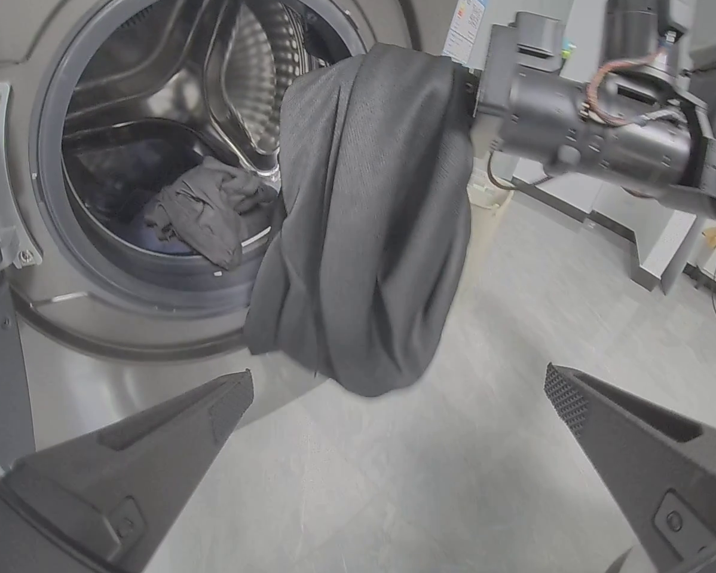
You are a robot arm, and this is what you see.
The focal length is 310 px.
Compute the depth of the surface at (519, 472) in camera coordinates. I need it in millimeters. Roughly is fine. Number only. 534
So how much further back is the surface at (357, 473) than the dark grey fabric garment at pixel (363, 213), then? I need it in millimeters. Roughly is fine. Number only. 339
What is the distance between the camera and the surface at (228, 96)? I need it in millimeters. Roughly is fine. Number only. 426
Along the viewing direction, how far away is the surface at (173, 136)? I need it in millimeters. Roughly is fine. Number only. 423
